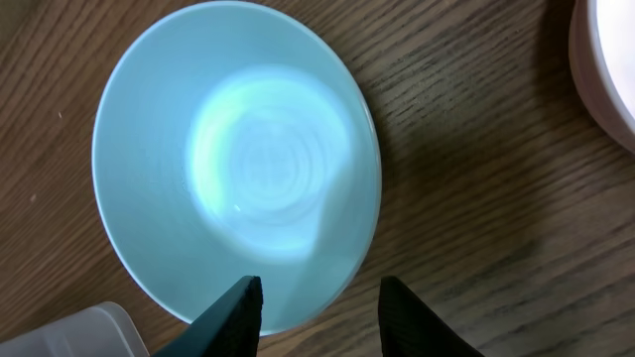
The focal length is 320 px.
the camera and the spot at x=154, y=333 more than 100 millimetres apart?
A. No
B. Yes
B.
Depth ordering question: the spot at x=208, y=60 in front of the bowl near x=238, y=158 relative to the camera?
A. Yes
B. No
A.
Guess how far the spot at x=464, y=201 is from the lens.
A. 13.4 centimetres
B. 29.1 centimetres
A.
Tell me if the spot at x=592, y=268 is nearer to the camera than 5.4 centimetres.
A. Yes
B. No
B.
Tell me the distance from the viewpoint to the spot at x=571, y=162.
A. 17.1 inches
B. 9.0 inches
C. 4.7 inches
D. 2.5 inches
C.
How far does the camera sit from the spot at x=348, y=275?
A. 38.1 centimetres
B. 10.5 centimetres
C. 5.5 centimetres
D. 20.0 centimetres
B.
